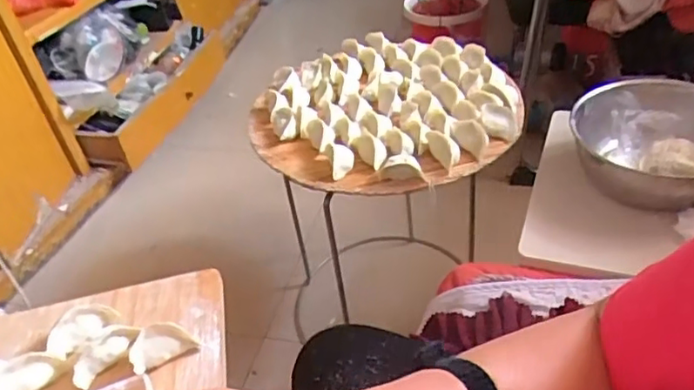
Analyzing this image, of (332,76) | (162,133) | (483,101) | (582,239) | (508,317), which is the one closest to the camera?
(508,317)

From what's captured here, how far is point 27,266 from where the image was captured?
1.380 metres

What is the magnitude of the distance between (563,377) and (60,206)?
4.644 ft

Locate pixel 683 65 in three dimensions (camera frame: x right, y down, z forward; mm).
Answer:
(758, -292, 1330)

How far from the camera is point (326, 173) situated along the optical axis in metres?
0.828

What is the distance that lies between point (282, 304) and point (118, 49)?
0.835 m

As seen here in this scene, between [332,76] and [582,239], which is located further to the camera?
[332,76]

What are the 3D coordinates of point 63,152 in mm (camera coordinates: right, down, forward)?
(-698, -104, 1524)

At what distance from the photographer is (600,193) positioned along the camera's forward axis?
2.643ft

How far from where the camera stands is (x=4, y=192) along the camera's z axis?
52.92 inches

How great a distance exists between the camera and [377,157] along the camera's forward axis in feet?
2.788

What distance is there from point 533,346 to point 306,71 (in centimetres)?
73.2

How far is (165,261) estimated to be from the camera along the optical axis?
4.784 feet

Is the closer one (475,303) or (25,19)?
(475,303)

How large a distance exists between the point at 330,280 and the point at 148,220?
54.0 centimetres

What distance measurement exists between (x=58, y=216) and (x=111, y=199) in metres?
0.140

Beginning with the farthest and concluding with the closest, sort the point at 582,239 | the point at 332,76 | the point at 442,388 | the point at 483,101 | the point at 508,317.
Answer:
the point at 332,76
the point at 483,101
the point at 582,239
the point at 508,317
the point at 442,388

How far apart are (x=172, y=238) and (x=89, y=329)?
925mm

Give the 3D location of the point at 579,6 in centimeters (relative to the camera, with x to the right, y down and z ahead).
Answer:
(48.5, -39.3, 123.8)

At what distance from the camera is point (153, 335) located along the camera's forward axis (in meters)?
0.529

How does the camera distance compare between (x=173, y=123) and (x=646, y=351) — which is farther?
(x=173, y=123)

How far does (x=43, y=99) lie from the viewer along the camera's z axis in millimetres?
1444

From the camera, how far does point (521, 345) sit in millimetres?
362
